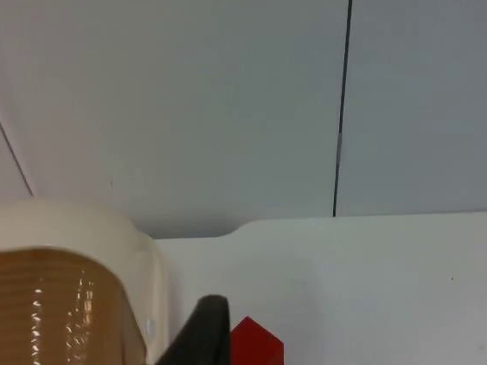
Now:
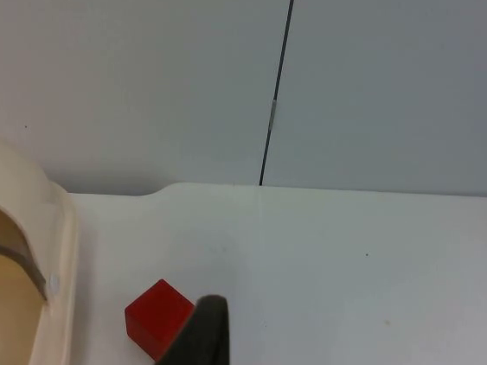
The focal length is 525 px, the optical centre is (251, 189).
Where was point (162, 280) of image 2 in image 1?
[247, 317]
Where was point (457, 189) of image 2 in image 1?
out of view
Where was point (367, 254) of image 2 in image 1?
[451, 278]
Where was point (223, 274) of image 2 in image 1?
[305, 308]
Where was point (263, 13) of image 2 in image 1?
[321, 53]
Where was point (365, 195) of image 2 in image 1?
[443, 218]
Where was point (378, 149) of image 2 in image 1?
[451, 170]
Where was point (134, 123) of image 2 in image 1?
[208, 168]
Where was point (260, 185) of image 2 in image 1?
[334, 216]
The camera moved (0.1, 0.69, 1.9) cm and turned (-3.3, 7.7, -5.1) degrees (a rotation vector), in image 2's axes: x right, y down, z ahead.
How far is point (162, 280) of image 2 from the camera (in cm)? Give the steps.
Same point in image 1: (247, 317)
Lens distortion: small
Corrected for the turn = (247, 317) rotated by (3.3, -7.7, 5.1) degrees = (166, 283)
Shift in x = 166 - 162 = 4 px, too small to triangulate
Estimated depth ~ 53.2 cm
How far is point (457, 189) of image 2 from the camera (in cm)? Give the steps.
Same point in image 1: out of view, so can't triangulate
Estimated depth ~ 73.7 cm
